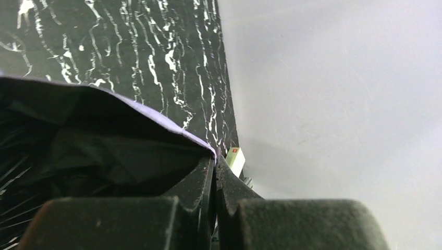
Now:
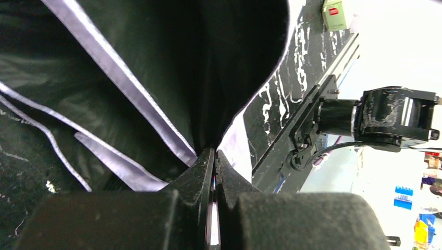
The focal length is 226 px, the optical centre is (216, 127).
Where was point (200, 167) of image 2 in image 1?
on the gripper
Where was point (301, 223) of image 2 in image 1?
on the gripper
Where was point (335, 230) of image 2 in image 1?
on the gripper
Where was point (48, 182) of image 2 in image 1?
out of view
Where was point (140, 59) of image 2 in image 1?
out of view
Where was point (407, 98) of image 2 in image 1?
out of view
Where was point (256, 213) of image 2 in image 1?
on the gripper
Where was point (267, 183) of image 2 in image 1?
out of view
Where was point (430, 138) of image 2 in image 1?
out of view
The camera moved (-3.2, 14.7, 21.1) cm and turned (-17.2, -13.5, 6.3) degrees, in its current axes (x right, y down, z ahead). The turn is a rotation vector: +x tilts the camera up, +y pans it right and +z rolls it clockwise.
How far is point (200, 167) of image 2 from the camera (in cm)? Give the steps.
In image 1: it moves with the camera, so can't triangulate
Estimated depth ≈ 10.8 cm
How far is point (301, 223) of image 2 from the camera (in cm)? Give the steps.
In image 1: it moves with the camera, so can't triangulate
Estimated depth ≈ 3.1 cm
